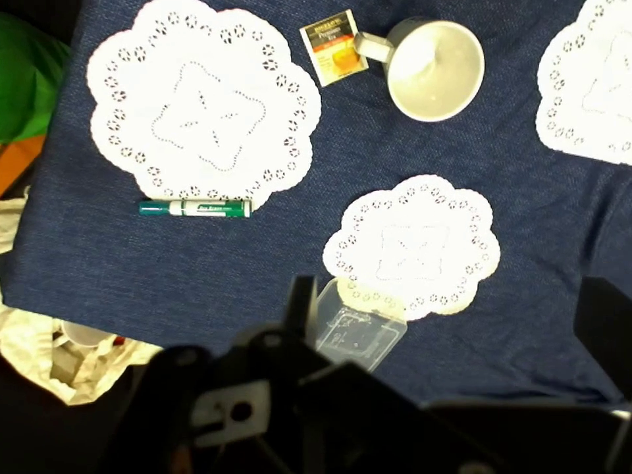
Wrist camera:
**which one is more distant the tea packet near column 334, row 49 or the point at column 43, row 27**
point at column 43, row 27

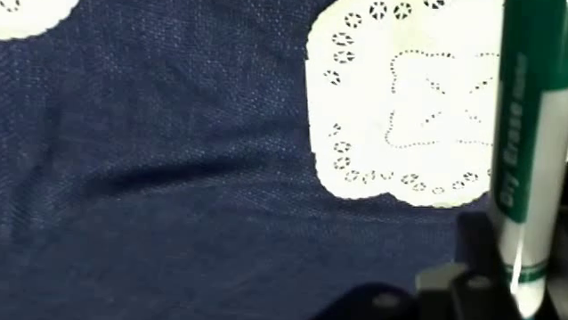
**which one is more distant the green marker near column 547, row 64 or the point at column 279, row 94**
point at column 279, row 94

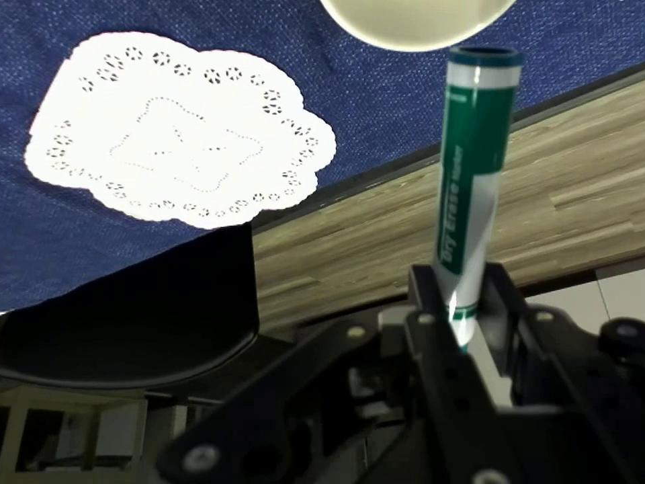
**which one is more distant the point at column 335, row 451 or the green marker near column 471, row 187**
green marker near column 471, row 187

